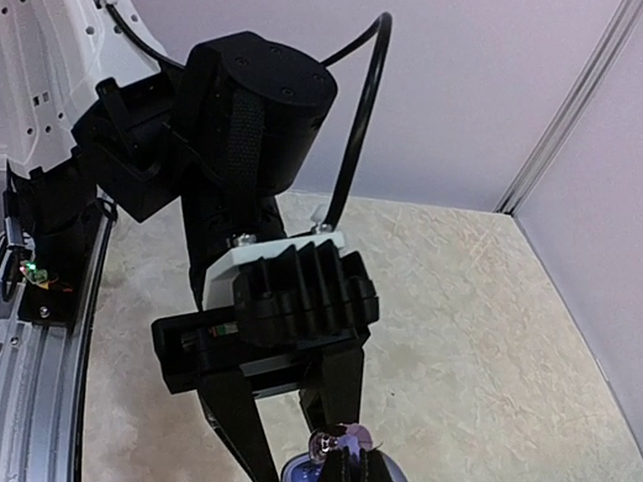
[INFO] point (332, 144) range from camera: 26 inches
[INFO] point (642, 255) range from camera: 20 inches
[INFO] point (496, 61) range from camera: 23 inches
[INFO] point (78, 342) range from camera: 15 inches
[INFO] point (627, 174) range from camera: 22 inches
[INFO] point (284, 358) range from camera: 7 inches
[INFO] viewer distance to point (12, 52): 10 inches
[INFO] point (496, 61) distance from point (284, 358): 24 inches
